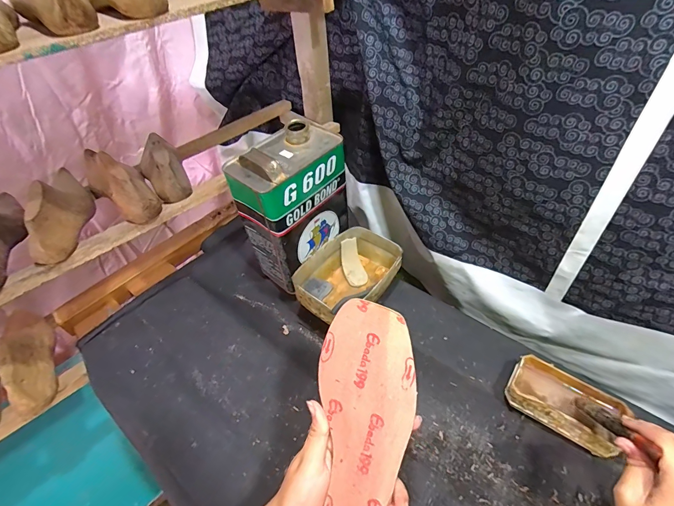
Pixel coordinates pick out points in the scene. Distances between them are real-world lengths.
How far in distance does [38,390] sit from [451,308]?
2.163ft

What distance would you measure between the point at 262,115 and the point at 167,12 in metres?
0.37

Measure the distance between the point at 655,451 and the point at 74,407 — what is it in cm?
98.4

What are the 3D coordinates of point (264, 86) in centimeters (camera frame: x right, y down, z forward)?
(-17.3, -39.9, 81.7)

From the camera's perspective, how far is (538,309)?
0.67m

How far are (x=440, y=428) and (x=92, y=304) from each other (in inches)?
24.78

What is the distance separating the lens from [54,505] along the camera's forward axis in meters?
0.64

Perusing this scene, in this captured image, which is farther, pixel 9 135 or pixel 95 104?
pixel 95 104

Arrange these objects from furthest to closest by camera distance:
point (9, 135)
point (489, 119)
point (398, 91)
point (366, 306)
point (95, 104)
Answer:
point (95, 104), point (9, 135), point (398, 91), point (489, 119), point (366, 306)

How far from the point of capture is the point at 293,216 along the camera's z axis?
0.51 meters

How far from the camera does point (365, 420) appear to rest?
0.30m

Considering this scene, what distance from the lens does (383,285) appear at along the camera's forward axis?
55.9 cm

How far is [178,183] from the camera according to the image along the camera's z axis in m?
0.52

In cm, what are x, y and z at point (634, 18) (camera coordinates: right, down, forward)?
(31.9, -25.2, 37.2)

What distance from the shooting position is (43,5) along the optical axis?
1.100 ft

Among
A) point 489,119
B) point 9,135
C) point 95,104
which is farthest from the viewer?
point 95,104

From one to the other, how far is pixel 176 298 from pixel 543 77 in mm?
667

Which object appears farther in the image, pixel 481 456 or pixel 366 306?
pixel 481 456

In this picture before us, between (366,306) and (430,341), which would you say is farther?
(430,341)

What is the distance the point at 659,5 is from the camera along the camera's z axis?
358 mm

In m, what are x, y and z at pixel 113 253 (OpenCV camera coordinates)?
(-0.609, 0.000, 0.919)

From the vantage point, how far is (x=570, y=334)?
647 millimetres

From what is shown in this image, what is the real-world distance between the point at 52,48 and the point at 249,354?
0.45 meters
